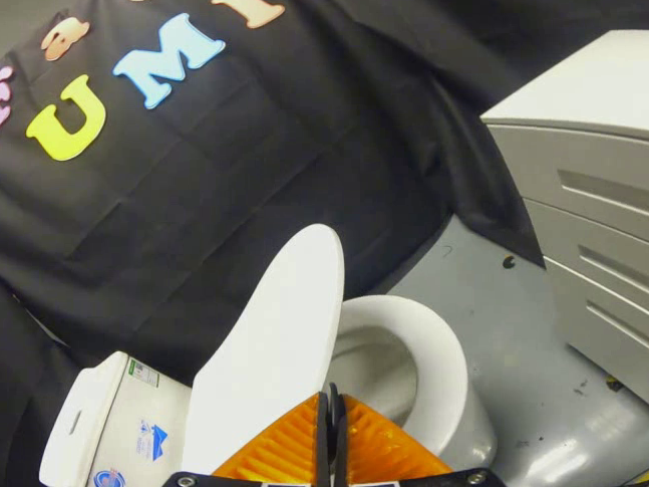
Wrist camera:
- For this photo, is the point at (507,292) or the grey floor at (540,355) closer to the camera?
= grey floor at (540,355)
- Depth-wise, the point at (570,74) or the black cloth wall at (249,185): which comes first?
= point at (570,74)
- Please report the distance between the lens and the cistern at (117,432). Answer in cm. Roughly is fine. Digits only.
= 32
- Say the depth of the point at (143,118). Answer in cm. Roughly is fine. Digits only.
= 93
